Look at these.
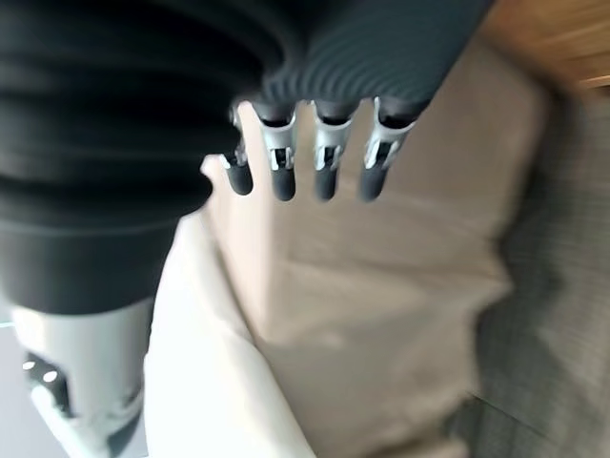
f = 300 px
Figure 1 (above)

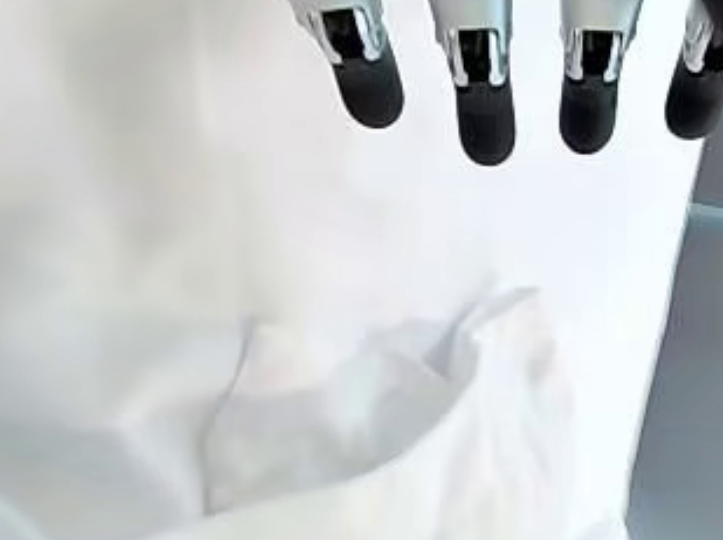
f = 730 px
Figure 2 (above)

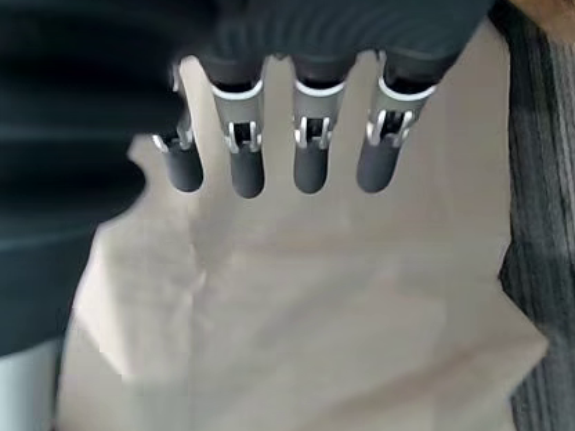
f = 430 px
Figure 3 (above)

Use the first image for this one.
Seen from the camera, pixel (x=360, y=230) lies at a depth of 35.3 centimeters.
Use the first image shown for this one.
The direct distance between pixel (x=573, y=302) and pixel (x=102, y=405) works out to 67.5 centimeters.
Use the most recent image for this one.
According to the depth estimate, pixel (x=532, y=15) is 43.7 centimeters from the camera.
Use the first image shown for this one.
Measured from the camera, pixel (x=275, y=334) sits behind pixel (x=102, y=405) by 25.6 centimeters.
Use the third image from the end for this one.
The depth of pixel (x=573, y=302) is 50.0 centimeters.
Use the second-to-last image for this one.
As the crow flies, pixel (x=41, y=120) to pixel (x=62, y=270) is 3.7 centimeters.
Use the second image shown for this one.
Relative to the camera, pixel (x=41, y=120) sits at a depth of 18.8 centimeters.
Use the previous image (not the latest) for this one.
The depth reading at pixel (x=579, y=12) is 13.8 centimeters.
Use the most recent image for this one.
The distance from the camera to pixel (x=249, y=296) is 23.4 centimeters.
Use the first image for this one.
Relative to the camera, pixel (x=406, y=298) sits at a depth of 38.3 centimeters.
